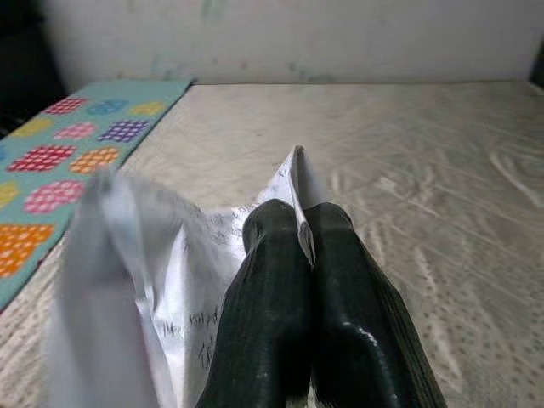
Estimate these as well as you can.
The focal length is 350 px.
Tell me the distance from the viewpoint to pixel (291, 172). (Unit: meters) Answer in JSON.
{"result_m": 0.104}
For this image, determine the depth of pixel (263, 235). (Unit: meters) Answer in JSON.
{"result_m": 0.076}
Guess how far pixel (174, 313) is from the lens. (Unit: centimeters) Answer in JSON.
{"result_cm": 8.6}
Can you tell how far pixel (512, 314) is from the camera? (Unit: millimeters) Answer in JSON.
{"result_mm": 495}
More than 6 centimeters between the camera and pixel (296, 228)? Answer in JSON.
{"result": true}
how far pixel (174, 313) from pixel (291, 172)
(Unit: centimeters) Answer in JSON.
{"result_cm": 5.0}
